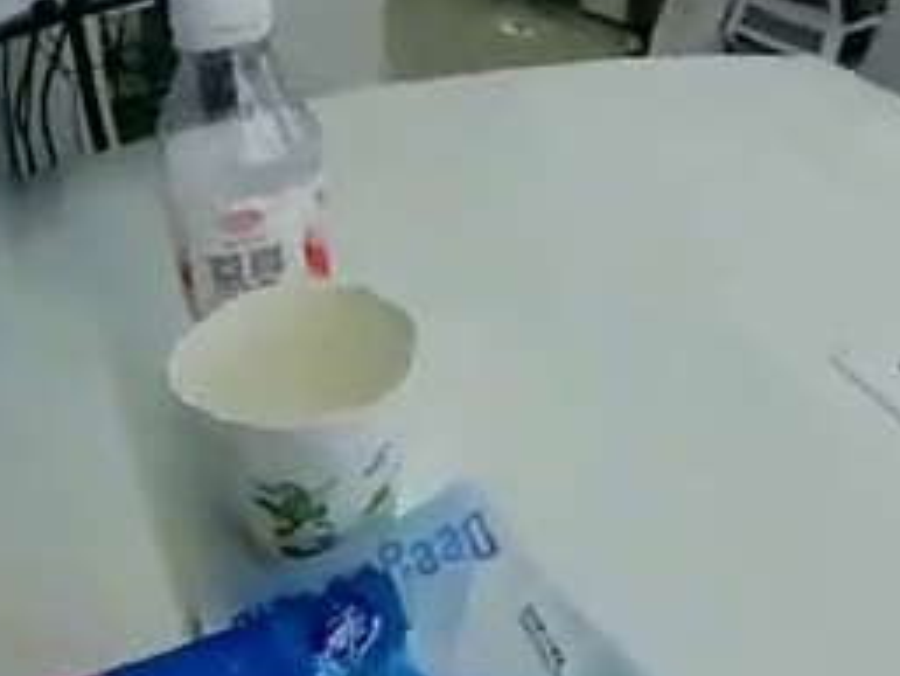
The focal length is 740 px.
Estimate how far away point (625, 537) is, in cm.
26.4
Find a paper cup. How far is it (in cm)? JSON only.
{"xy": [292, 373], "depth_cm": 23.4}
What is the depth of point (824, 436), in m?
0.303
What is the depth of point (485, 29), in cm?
330.9
